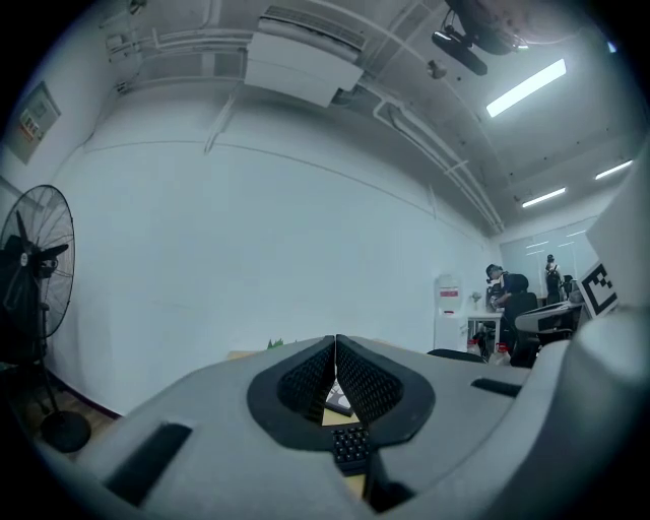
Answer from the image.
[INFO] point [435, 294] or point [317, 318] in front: Point [317, 318]
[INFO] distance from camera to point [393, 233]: 136 cm
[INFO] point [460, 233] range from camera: 214 cm
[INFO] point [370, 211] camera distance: 129 cm
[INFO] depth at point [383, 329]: 111 cm
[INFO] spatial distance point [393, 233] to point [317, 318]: 101 cm
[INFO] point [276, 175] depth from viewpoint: 99 cm
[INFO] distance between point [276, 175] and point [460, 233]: 289 cm
